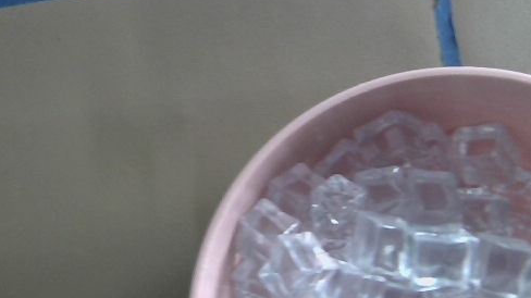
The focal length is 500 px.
The real-world width of the ice near (x=484, y=157) is close to 1.2 inches.
The distance from the camera to the ice near (x=484, y=157) comes out to 9.4 inches.
From the pink bowl near (x=451, y=97) to the ice near (x=484, y=157) it is 1.7 inches.
